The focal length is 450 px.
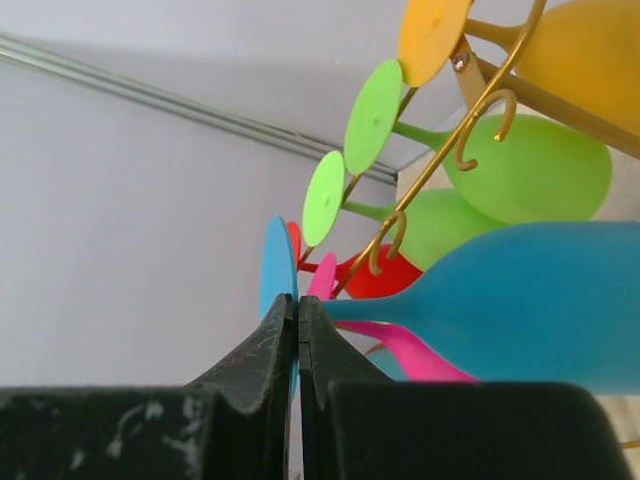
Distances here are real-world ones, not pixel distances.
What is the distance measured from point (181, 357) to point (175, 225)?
0.247 metres

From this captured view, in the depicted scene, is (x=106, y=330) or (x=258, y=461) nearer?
(x=258, y=461)

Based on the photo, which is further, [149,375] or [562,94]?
[149,375]

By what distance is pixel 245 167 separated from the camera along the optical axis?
94.2cm

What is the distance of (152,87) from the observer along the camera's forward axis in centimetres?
88.0

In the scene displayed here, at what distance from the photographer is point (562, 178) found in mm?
298

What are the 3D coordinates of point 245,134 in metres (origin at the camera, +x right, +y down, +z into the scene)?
(-0.159, -0.224, 0.948)

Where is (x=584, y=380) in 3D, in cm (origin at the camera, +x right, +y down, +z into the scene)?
(10.2, 5.4, 17.2)

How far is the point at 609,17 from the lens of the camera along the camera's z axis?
0.247 metres

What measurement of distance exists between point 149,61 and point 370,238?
57.1 centimetres

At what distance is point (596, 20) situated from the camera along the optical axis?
24.8 centimetres

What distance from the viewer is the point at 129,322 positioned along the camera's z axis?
78.2 cm

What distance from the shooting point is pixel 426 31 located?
0.829 feet

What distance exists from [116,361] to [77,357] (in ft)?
0.204

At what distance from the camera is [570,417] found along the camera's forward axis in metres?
0.033

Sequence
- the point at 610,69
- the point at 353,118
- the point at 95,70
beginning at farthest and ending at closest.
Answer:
the point at 95,70, the point at 353,118, the point at 610,69

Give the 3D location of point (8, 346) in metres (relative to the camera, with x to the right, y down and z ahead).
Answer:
(-0.505, 0.173, 0.705)

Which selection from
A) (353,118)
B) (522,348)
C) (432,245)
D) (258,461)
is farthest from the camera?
(432,245)

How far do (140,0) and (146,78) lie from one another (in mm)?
197

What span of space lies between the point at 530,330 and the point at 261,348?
0.117m

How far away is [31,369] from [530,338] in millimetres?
790

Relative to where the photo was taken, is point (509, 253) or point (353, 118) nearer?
point (509, 253)

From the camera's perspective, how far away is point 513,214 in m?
0.316
